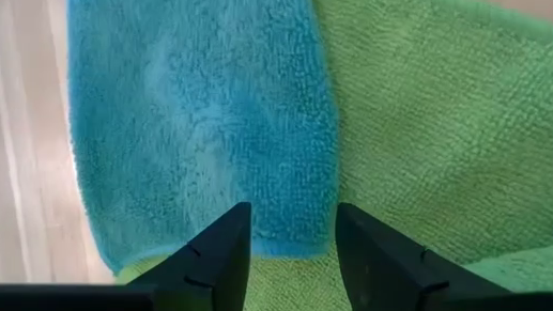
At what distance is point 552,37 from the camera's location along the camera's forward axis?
0.327 ft

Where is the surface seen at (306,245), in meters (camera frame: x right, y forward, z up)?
(0.012, 0.140, -0.036)

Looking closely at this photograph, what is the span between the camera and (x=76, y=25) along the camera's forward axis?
7.52 inches

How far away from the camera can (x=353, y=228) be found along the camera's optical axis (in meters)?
0.089

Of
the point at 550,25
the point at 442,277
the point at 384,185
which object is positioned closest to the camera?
the point at 442,277

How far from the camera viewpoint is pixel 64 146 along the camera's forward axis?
22.8 cm

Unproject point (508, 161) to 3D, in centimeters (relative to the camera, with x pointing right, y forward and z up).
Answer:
(7.0, 10.6, -0.2)

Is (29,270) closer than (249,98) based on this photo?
No

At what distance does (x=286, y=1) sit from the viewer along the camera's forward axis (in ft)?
0.434

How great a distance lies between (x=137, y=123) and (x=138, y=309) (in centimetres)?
15.8

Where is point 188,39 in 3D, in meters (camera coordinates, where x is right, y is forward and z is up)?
(-0.040, 0.156, 0.053)

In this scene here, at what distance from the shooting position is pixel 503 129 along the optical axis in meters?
0.106

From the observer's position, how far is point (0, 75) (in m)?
0.263

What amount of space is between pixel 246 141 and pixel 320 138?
0.032 metres

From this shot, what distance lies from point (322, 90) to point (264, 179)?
0.042 metres

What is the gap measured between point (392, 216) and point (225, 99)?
0.268 feet

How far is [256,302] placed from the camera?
15.7cm

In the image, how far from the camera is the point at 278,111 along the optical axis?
0.453 feet

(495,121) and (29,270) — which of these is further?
(29,270)

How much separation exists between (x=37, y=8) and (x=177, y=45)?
141mm

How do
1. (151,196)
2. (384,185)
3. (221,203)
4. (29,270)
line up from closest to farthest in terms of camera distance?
1. (384,185)
2. (221,203)
3. (151,196)
4. (29,270)

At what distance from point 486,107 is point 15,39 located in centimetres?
29.9

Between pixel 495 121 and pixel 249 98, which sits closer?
pixel 495 121
